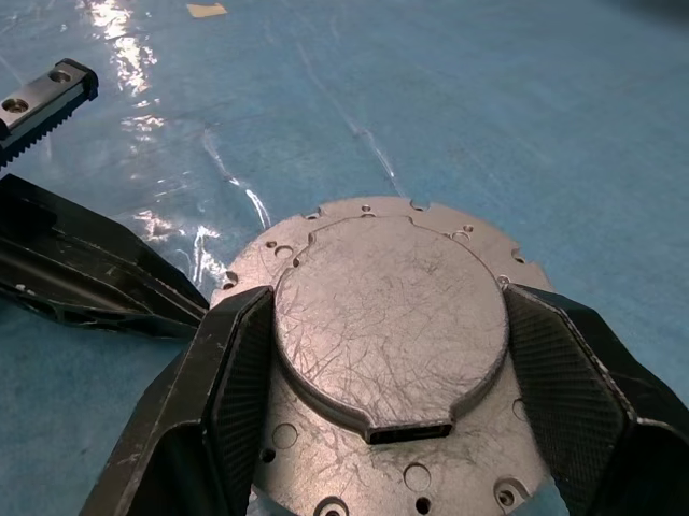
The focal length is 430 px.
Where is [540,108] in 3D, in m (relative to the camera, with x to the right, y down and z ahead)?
(0.114, -0.086, 0.238)

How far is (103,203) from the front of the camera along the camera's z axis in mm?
189

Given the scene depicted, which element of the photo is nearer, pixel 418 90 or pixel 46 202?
pixel 46 202

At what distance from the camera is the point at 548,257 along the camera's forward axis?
17.2 centimetres

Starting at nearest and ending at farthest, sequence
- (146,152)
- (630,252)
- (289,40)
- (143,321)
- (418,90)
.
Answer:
(143,321), (630,252), (146,152), (418,90), (289,40)

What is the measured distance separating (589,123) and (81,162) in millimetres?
266

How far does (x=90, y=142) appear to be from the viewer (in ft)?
0.72

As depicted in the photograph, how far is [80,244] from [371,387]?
0.324ft

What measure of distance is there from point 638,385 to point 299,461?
58 mm

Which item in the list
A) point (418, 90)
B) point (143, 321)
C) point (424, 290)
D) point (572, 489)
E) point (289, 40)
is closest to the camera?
point (572, 489)

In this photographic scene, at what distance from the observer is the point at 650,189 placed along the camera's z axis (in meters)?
0.20

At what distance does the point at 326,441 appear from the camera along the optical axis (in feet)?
0.27

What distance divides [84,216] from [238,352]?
9.3 cm

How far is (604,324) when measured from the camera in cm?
7.5

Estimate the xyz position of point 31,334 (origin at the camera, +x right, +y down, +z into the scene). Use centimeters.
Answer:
(-11.4, 2.8, 15.5)

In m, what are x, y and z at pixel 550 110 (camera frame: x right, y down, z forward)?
(0.119, -0.084, 0.236)

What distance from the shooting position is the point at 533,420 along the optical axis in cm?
8.5

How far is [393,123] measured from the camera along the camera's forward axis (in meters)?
0.23

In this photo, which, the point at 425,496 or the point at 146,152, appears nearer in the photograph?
the point at 425,496

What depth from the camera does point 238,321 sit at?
8.2 centimetres

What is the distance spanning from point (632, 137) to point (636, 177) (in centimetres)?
3.5

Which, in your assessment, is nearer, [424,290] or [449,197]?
[424,290]

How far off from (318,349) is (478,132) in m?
0.17
